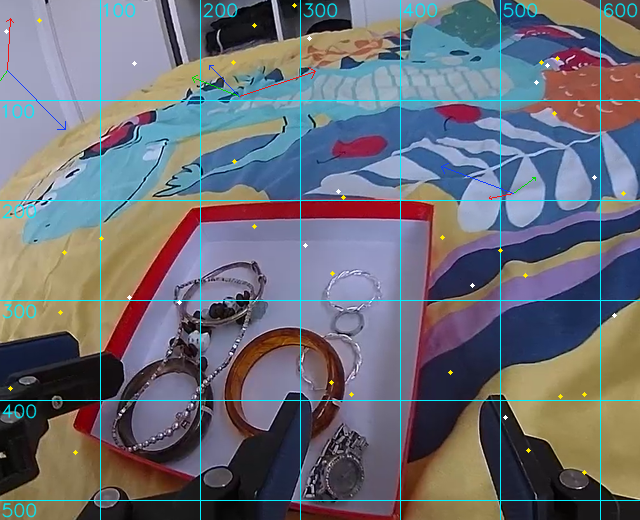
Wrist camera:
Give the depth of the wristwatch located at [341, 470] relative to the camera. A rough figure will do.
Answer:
0.18 metres or so.
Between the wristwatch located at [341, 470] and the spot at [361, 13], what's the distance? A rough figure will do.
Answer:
~1.49 metres
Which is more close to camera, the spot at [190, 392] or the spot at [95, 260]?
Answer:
It looks like the spot at [190, 392] is nearer.
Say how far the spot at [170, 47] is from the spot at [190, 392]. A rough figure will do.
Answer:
Best guess: 2.00 metres.
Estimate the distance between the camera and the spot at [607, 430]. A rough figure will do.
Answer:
About 0.14 metres.
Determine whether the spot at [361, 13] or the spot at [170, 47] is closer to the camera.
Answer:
The spot at [361, 13] is in front.
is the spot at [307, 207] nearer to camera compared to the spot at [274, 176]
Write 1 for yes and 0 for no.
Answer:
1
